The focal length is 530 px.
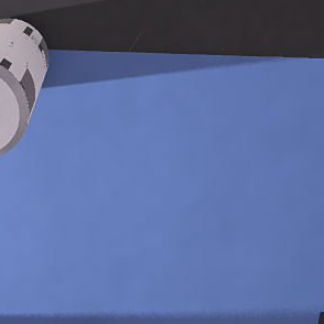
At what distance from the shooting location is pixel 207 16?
381mm

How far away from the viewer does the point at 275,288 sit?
480 mm

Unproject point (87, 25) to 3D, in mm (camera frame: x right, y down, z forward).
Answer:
(-53, -96, 374)

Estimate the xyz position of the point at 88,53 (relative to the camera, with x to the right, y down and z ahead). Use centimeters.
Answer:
(-5.3, -7.8, 38.0)

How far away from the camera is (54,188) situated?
0.419 meters

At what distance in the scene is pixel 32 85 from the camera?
0.917 feet

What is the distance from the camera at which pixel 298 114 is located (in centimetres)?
41.7

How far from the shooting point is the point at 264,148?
16.75 inches

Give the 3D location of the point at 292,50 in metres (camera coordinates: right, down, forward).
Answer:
(0.093, -0.081, 0.399)

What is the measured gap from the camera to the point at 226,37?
38.9cm

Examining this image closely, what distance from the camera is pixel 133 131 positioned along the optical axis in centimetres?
40.8

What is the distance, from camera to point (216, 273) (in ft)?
1.533
